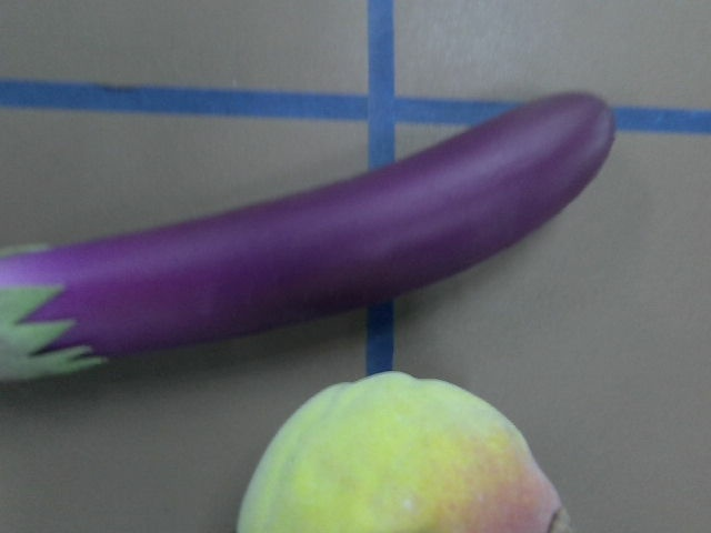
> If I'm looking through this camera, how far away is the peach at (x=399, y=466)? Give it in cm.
13.0
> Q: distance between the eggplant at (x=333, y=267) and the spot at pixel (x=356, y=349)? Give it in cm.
4.5
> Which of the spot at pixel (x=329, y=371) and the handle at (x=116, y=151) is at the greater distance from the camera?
not in this picture
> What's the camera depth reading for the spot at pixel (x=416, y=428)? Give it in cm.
13.9
